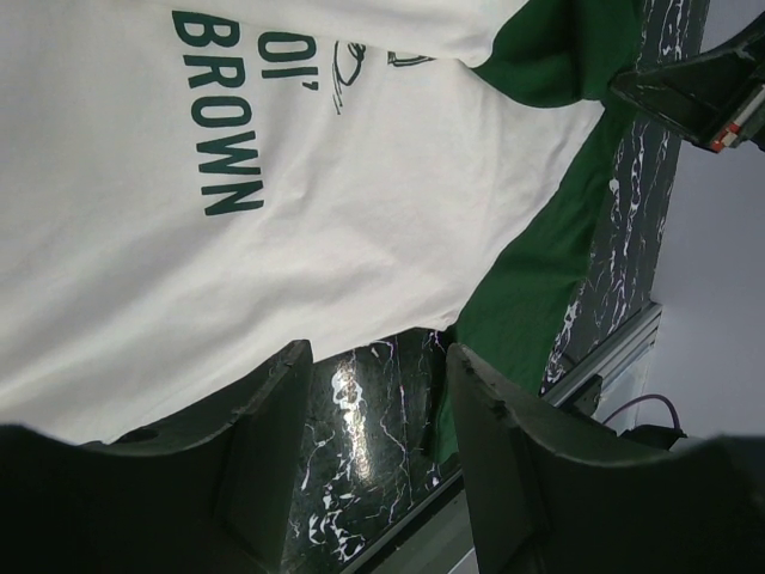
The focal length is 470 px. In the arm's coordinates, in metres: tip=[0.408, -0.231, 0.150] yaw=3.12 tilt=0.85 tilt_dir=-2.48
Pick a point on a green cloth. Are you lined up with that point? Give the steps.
Green cloth: pixel (558, 54)
Spot straight below the gripper: (214, 258)
Error right in the image: about 0.275 m
Error up in the image: about 0.114 m
Image right, in the arm's axes = (cos(yaw), sin(yaw)) = (cos(3.12), sin(3.12)) = (-1.000, 0.022)
Image up, in the arm's axes = (-sin(yaw), cos(yaw)) = (-0.022, -1.000)
Move = error right * image right + error up * image up = 0.275 * (-1.000, 0.022) + 0.114 * (-0.022, -1.000) = (-0.278, -0.108) m
New position = tip + move = (0.408, -0.231) + (-0.278, -0.108) = (0.130, -0.339) m
Length of the move = sqrt((-0.278)^2 + (-0.108)^2) = 0.298 m
Lined up (within 0.02 m)? 0.298 >= 0.02, so no
